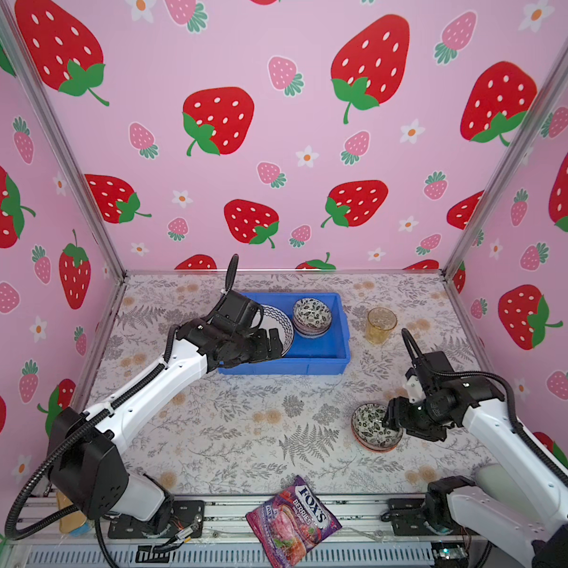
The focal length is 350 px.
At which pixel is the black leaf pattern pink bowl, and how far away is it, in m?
(312, 317), 1.053 m
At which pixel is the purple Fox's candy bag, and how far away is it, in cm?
(295, 519), 73.1 cm
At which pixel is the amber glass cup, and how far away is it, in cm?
(379, 320), 105.7 cm
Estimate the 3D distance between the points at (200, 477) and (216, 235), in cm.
73.1
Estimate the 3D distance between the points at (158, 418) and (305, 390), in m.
0.397
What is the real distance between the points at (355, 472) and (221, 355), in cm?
48.9
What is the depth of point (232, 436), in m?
0.878
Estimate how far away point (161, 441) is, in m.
0.872
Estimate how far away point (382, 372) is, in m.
0.992
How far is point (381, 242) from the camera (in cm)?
119.7
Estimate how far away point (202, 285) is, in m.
1.211
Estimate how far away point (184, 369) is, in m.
0.518
